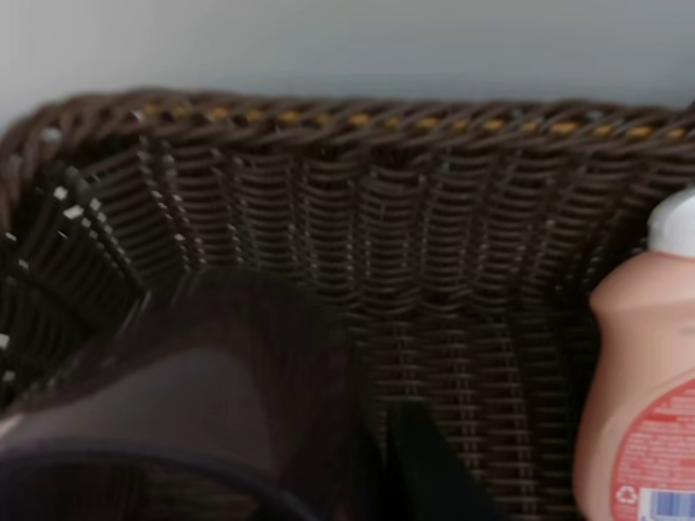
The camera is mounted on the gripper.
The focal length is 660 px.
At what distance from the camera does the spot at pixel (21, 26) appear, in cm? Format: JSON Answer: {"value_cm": 27.9}
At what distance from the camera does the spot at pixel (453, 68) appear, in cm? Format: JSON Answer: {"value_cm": 30.1}
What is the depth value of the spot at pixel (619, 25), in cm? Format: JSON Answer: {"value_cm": 31.9}
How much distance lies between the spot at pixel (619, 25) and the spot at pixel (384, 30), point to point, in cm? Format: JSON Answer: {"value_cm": 11.4}
